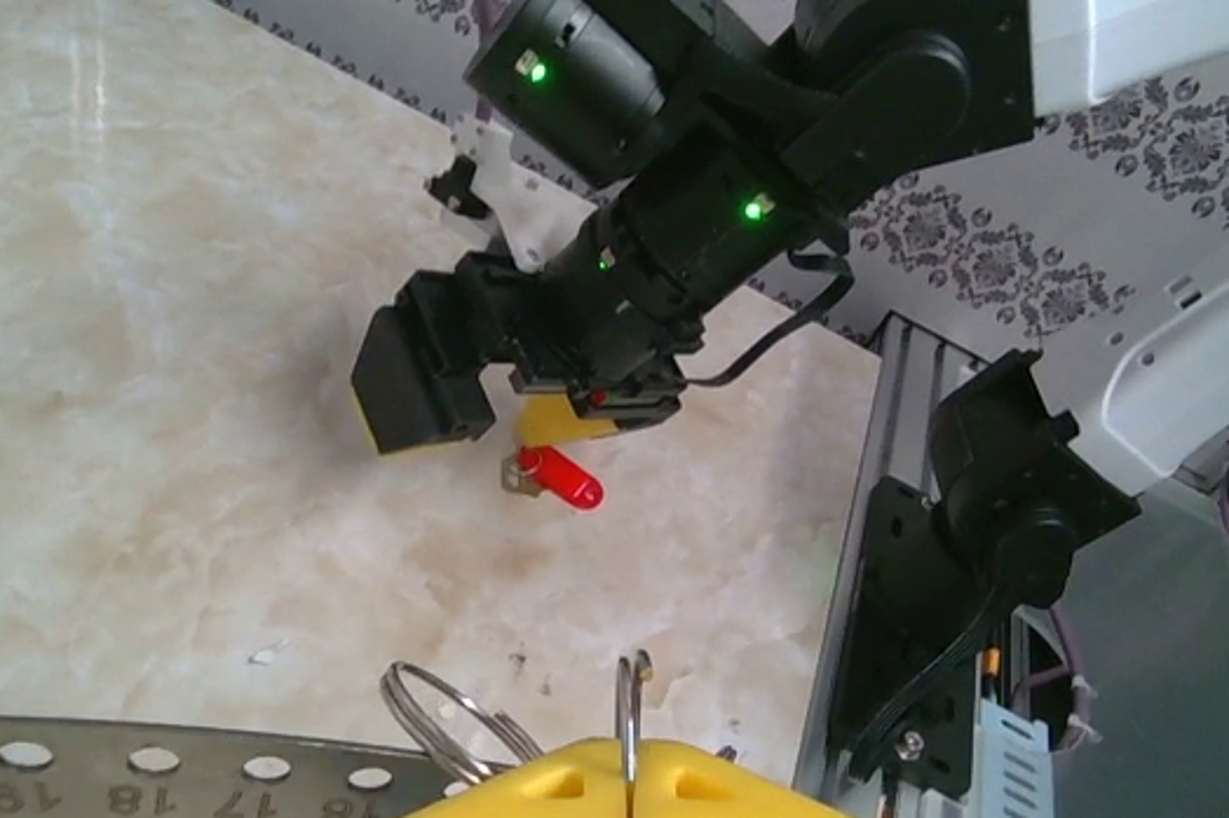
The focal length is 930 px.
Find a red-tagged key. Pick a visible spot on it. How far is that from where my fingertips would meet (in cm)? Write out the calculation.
Where the fingertips would meet: at (630, 789), depth ≈ 9.4 cm
Red-tagged key: at (547, 467), depth ≈ 46.5 cm
Forward = object depth - fingertip depth = 46.5 - 9.4 = 37.1 cm
Right of the fingertips ≈ -3.8 cm
Down from the fingertips ≈ -2.7 cm
Straight-line distance = sqrt(forward^2 + right^2 + down^2) = sqrt(37.1^2 + (-3.8)^2 + (-2.7)^2) = 37.4 cm
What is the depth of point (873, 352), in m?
0.718
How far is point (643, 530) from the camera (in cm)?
47.0
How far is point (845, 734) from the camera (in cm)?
41.8
